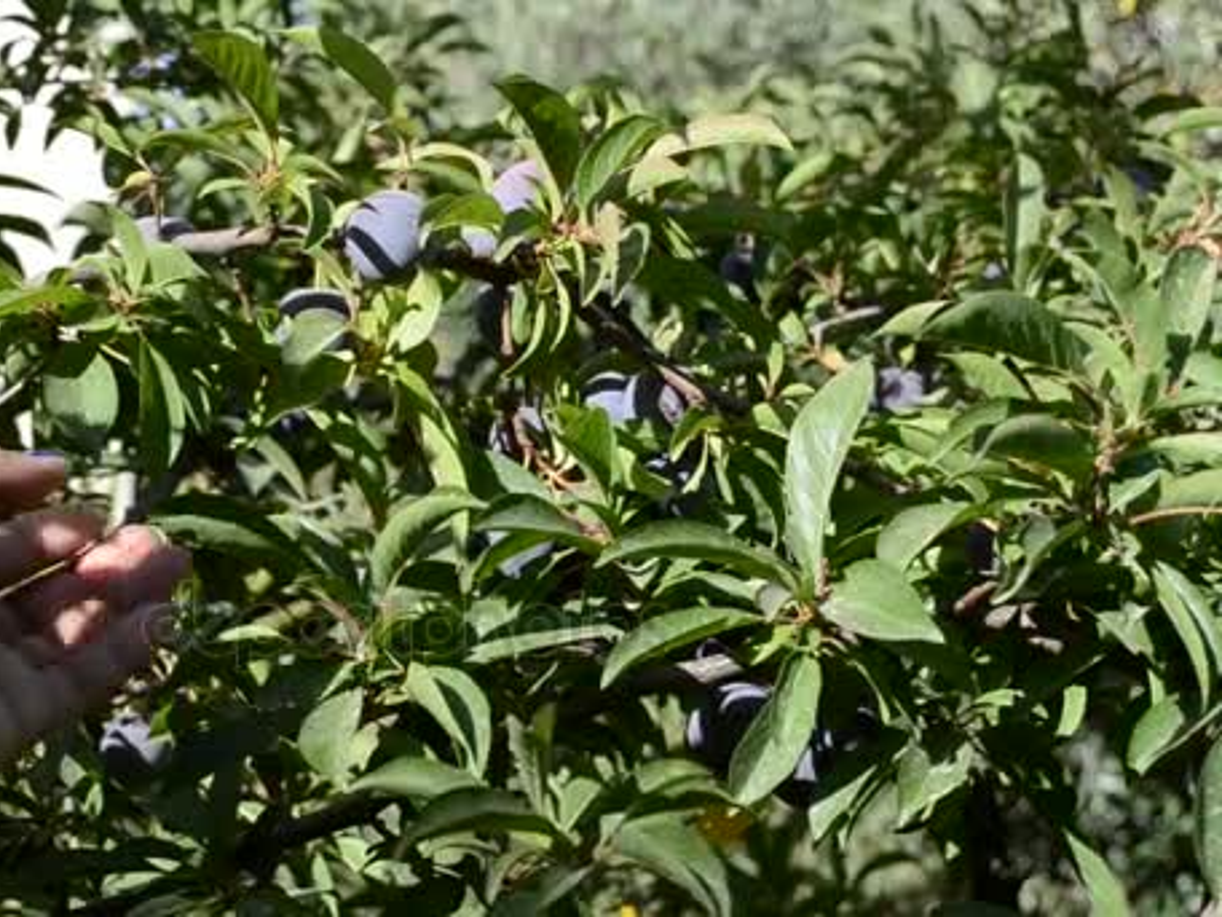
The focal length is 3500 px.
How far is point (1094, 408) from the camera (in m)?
1.196
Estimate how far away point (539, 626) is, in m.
1.240
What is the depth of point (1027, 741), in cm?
123.6
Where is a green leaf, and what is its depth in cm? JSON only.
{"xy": [821, 462], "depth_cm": 115.8}
